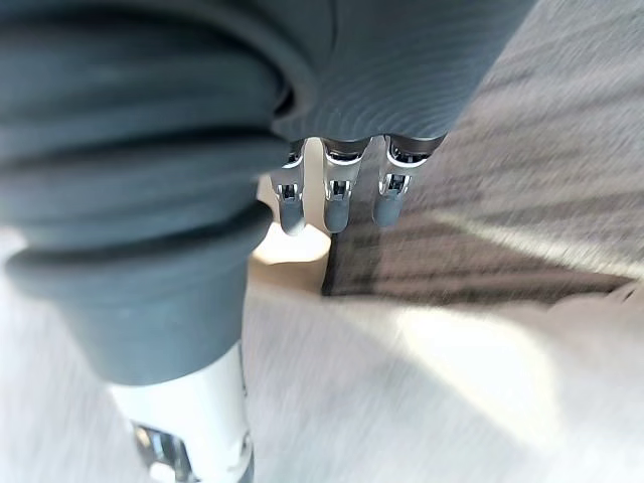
Prompt: Give me the depth of the spot at pixel x=98, y=19.
Response: about 3.8 cm

Prompt: If you stretched a string from the spot at pixel x=98, y=19 straight to the spot at pixel x=280, y=132, how long would it be?
Response: about 4.4 cm

Prompt: What is the true 3D distance from the spot at pixel x=154, y=418 to the spot at pixel x=226, y=394?
Response: about 1.6 cm

Prompt: What depth does the camera see the spot at pixel x=457, y=51 at?
Response: about 6.4 cm

Prompt: Find the depth of the spot at pixel x=226, y=394.
Response: about 7.3 cm

Prompt: The spot at pixel x=231, y=418 and the spot at pixel x=69, y=256: distance?
Response: about 5.1 cm

Prompt: checking depth order, the spot at pixel x=231, y=418 or the spot at pixel x=69, y=256 nearer the camera?
Response: the spot at pixel x=69, y=256

